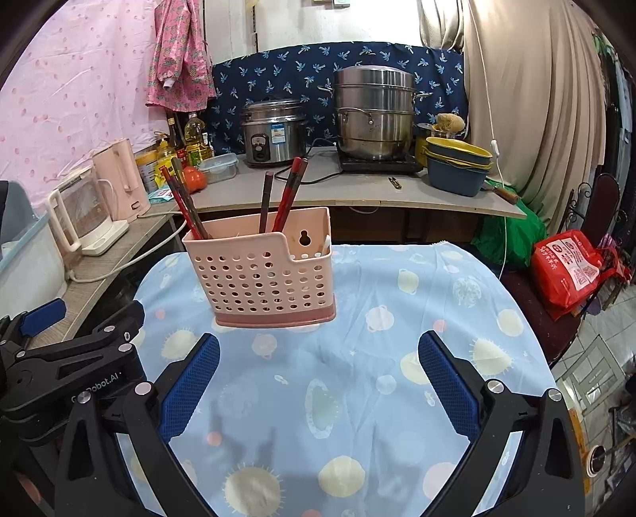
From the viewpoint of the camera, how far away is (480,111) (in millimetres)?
709

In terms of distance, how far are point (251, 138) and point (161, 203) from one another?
39.9cm

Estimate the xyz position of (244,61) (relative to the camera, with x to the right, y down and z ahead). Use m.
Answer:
(-0.346, -0.941, 0.795)

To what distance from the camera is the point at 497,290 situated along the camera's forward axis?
33.5cm

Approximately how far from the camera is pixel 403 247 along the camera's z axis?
0.503m

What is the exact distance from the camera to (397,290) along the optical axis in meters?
0.372

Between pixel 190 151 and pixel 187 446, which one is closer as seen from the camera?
pixel 187 446

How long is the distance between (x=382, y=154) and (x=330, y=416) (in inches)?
29.81

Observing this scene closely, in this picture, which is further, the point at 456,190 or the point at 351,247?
the point at 456,190

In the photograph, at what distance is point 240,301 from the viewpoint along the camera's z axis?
323 mm

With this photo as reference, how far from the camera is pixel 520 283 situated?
0.725 metres

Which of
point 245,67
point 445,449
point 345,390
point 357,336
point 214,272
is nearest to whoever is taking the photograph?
point 445,449

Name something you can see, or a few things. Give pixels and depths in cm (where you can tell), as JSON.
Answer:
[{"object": "pink perforated utensil holder", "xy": [264, 274], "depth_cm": 29.5}, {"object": "red bag", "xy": [569, 270]}]

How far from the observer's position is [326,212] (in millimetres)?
311

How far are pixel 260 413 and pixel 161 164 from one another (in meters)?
0.912

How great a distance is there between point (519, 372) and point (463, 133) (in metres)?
1.003

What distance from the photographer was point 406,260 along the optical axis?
41.8 centimetres

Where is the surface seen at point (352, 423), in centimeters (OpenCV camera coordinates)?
(3.6, 17.1, 23.0)
